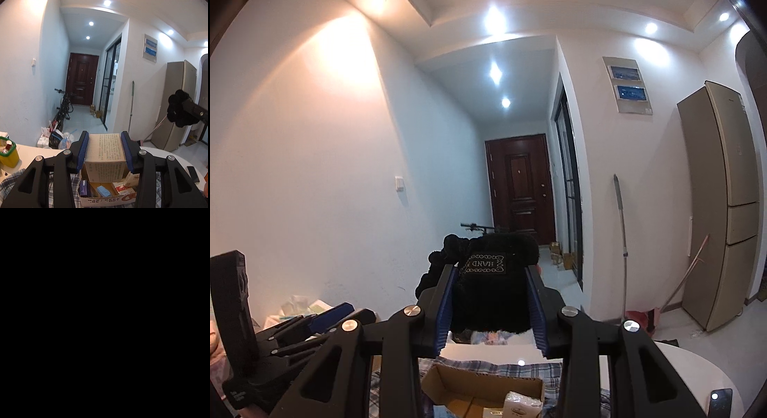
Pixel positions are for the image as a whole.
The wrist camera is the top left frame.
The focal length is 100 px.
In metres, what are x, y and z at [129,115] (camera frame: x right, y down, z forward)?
(0.429, 0.196, 1.632)

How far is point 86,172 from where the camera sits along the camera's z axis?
28.5cm

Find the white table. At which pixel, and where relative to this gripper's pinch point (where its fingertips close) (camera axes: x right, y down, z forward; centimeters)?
(29, 152), offset (-37.5, 19.6, 21.5)

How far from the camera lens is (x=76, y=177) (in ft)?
0.956

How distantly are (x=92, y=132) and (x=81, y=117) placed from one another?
891mm

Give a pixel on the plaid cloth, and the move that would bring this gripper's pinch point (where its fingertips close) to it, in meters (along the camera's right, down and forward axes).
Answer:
(75, 188), offset (-0.104, 0.256, 0.109)

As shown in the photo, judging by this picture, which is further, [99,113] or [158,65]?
[99,113]

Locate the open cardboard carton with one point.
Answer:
(105, 198)

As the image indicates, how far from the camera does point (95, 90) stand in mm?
3921

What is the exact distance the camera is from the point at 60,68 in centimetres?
245.0

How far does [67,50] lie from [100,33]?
132.5 centimetres

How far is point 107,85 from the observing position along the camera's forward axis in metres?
2.550

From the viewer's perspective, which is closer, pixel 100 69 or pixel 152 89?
pixel 152 89

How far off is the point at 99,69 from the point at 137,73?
95.79 inches

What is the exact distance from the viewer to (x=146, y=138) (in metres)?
1.611

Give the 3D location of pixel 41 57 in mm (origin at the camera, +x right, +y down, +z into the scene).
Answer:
(-900, -684, 1089)

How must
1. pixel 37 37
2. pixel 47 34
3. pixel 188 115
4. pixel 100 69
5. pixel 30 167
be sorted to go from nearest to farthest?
1. pixel 30 167
2. pixel 188 115
3. pixel 37 37
4. pixel 47 34
5. pixel 100 69

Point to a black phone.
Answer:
(193, 174)

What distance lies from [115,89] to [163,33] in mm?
1664

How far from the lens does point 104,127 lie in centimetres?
246.8

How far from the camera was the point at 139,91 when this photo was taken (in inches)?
61.98
